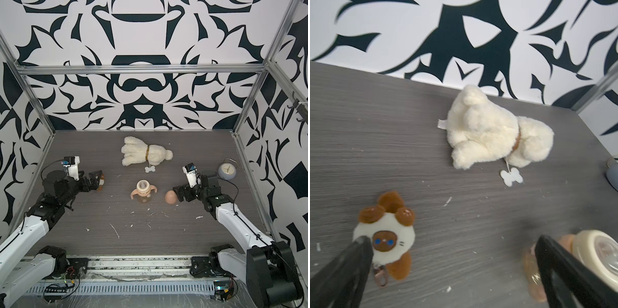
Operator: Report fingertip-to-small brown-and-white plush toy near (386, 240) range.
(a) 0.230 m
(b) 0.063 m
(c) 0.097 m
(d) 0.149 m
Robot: (d) 0.149 m
